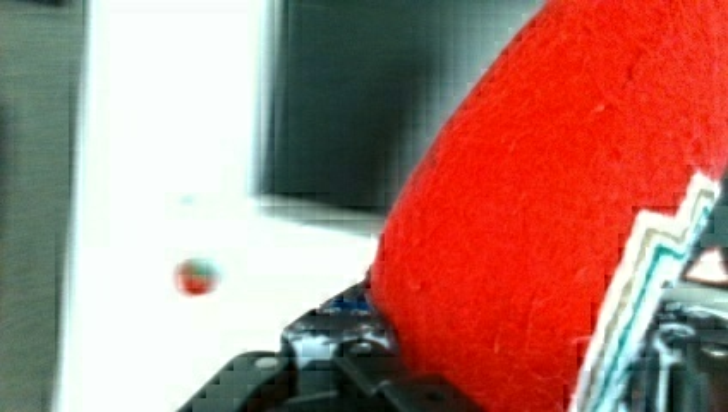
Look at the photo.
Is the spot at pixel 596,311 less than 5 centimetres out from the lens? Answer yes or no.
No.
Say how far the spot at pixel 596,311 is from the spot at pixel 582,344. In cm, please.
0.7 centimetres.
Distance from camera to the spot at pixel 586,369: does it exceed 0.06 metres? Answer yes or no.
Yes.
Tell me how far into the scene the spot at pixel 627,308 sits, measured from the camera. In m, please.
0.113 metres.
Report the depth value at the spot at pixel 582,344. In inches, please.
4.4 inches.
